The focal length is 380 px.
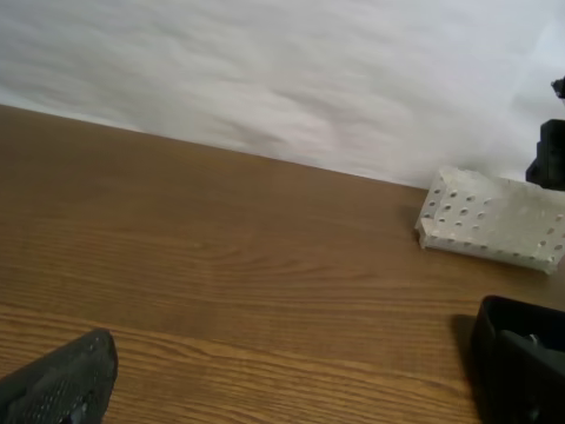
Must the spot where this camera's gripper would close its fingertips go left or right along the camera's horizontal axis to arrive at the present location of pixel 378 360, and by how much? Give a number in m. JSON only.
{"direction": "right", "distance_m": 0.076}

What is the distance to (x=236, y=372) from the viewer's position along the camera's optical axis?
0.938 ft

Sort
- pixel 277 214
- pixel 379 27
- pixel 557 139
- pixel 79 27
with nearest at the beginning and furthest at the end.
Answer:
pixel 557 139 → pixel 277 214 → pixel 379 27 → pixel 79 27

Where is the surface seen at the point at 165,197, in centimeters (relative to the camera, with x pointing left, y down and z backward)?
(14.4, -1.8, -47.9)

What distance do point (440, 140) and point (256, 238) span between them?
35.6cm

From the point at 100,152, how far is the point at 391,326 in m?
0.45

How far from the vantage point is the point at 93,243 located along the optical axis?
0.38m

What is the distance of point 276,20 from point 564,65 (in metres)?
0.42

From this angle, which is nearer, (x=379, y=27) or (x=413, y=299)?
(x=413, y=299)

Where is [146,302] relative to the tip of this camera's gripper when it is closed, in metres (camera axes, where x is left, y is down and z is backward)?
(0.120, 0.041, -0.234)

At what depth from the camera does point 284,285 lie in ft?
1.24

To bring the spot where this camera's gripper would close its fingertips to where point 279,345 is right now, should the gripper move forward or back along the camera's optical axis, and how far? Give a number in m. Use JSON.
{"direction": "forward", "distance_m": 0.217}

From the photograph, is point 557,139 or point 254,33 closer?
point 557,139

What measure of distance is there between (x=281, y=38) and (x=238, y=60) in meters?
0.07

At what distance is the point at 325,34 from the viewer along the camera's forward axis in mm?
536

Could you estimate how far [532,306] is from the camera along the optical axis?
0.34m

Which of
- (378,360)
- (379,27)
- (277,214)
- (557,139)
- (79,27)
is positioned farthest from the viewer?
(79,27)

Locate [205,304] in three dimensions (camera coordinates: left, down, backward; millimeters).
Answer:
(67, 81, -338)

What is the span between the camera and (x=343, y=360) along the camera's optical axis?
0.31m

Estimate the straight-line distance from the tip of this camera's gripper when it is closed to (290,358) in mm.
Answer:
223

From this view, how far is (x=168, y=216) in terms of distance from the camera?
0.44 meters

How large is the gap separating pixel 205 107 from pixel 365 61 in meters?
0.25

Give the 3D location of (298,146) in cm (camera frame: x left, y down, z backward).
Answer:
(-2.7, -10.7, -62.6)

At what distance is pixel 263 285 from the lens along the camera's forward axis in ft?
1.22

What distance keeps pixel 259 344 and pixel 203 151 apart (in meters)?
0.38

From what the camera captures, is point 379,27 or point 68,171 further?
point 379,27

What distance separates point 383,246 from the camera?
18.33 inches
